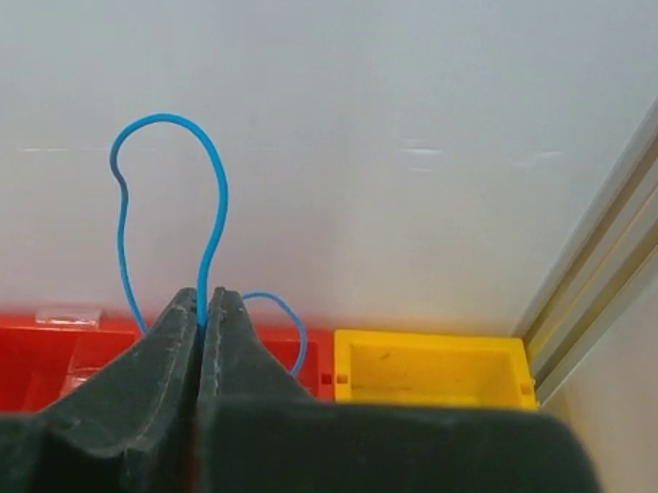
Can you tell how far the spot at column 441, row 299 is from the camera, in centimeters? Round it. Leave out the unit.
41

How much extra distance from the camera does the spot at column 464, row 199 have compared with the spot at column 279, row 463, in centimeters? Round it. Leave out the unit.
30

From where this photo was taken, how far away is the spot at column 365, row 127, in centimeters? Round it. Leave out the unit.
29

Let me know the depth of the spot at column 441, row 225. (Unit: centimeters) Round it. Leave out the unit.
35

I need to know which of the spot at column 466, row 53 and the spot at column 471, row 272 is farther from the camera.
spot at column 471, row 272

